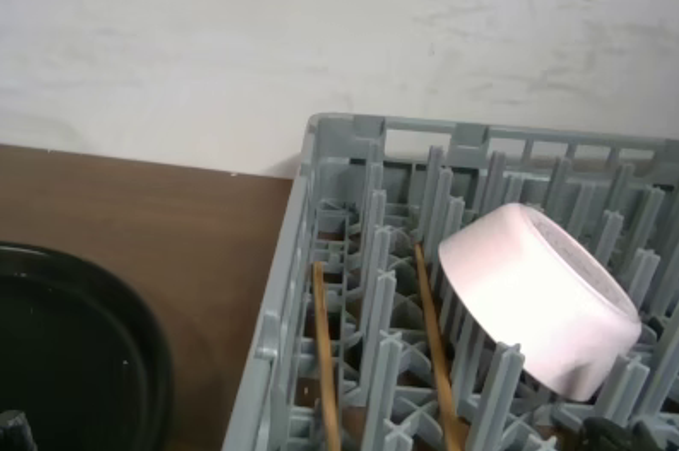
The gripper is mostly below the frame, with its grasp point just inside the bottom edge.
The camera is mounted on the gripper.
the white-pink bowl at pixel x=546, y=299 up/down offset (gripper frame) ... down: 7.1 cm
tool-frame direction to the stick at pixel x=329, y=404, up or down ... down
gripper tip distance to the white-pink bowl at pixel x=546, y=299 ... 22.1 cm
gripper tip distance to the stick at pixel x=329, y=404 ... 21.9 cm
